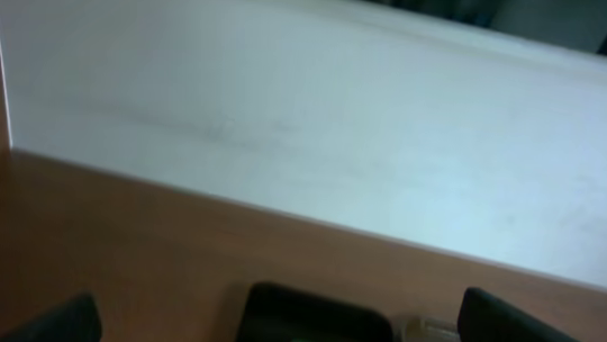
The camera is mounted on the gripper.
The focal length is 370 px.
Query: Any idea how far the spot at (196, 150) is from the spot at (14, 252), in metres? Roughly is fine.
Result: 0.32 metres
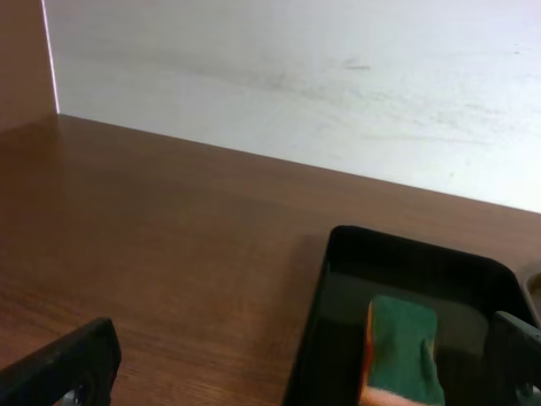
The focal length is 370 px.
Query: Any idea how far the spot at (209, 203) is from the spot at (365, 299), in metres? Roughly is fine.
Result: 0.24 metres
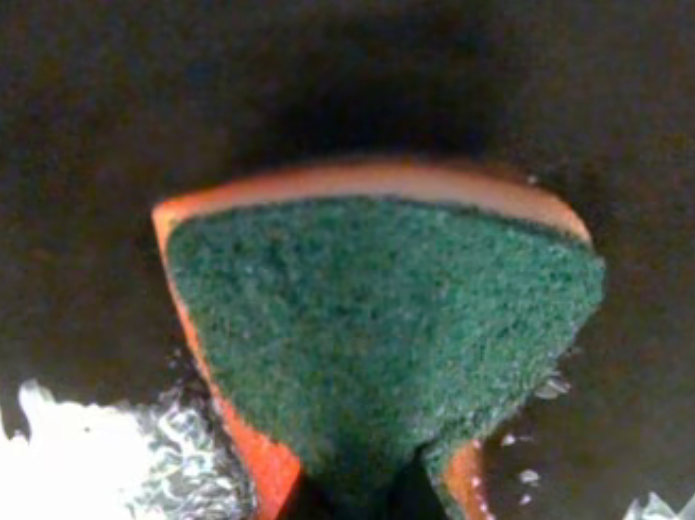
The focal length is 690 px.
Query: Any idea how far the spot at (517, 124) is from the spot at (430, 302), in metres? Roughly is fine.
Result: 0.04 metres
